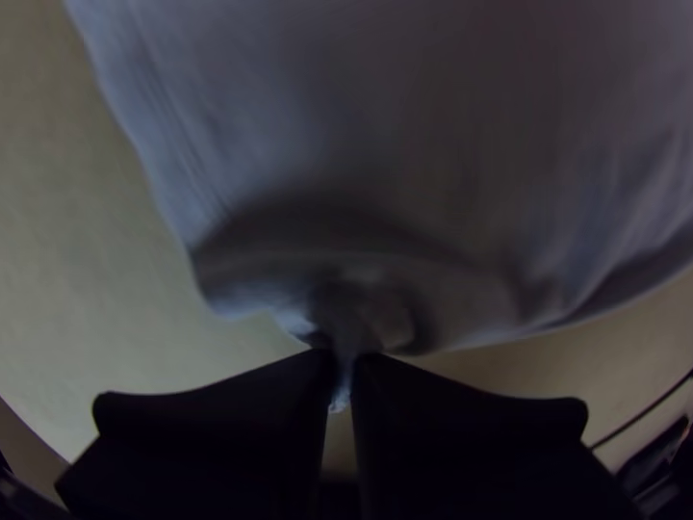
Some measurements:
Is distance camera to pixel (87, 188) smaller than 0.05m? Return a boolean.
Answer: false
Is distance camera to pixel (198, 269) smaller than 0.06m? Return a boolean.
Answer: false
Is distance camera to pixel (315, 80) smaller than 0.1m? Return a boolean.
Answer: true
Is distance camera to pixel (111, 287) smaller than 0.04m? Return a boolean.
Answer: false
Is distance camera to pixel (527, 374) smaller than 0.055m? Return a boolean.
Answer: false
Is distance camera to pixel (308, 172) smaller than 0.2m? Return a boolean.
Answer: true
